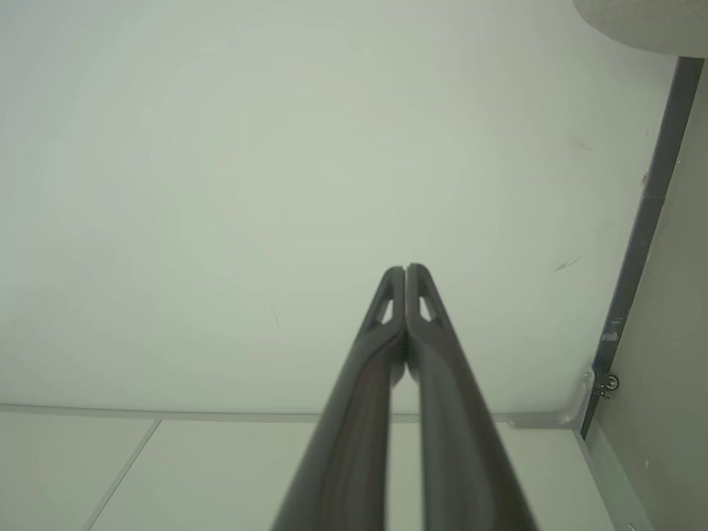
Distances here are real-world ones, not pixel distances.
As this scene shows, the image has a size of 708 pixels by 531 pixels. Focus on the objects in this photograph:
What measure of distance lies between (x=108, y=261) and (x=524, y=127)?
965 millimetres

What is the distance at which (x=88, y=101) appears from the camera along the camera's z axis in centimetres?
73.2

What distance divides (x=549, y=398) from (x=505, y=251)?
52.8 cm

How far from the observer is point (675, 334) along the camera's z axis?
0.668 meters

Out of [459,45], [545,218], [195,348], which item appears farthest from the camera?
[195,348]

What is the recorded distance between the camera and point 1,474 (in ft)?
3.255

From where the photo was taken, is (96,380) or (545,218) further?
(96,380)

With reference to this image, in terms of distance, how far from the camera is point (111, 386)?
1.133 m

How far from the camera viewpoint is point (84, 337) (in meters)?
1.043

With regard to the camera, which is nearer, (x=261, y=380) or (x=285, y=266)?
(x=285, y=266)

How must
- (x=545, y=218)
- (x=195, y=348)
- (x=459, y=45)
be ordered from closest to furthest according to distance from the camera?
(x=459, y=45) < (x=545, y=218) < (x=195, y=348)

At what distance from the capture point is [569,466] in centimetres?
86.8

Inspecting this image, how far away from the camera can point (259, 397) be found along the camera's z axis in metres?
1.097

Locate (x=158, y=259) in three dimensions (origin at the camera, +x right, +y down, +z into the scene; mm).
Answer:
(-456, -11, 898)

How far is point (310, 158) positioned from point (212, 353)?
2.015 ft

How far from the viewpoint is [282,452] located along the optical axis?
998 millimetres

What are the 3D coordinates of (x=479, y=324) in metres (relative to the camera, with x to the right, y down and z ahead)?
(0.323, 0.150, 0.902)

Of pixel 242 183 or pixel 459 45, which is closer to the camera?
pixel 459 45

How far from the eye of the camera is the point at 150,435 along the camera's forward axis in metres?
1.087

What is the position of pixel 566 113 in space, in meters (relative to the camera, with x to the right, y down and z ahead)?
(0.395, -0.284, 0.659)

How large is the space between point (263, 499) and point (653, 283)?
1052 millimetres

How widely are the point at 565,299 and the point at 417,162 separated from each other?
49.4 centimetres

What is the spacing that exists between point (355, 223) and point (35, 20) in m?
0.655
